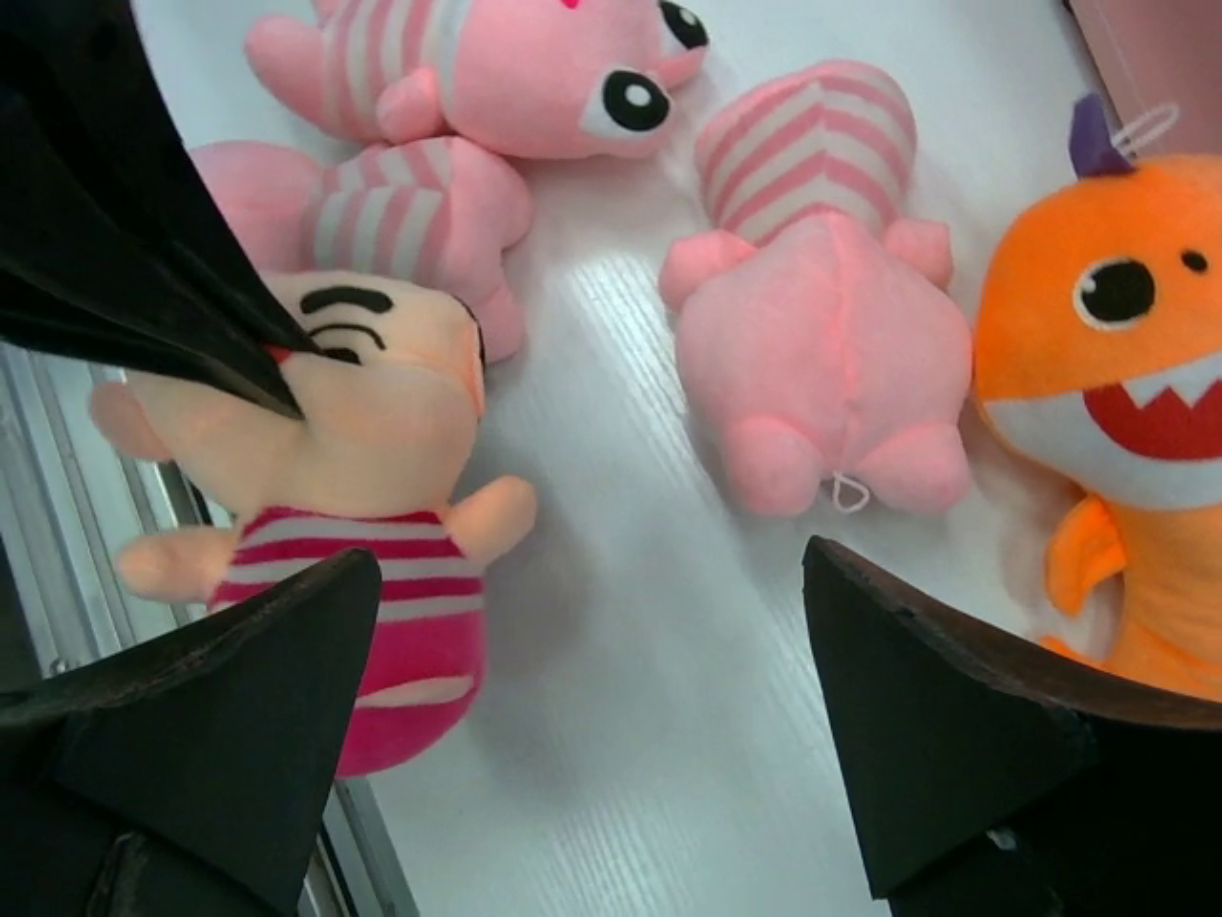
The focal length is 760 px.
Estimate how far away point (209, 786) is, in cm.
8.7
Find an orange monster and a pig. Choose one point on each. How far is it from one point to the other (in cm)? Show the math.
Orange monster: at (1100, 306), depth ≈ 24.5 cm
Pig: at (825, 339), depth ≈ 26.5 cm
Offset across the image ≈ 8.6 cm
Depth offset = 26.5 - 24.5 = 2.0 cm
Distance = √(offset across the image² + depth offset²) = √(8.6² + 2.0²) = 8.8 cm
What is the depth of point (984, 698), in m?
0.076
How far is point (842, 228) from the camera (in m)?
0.281
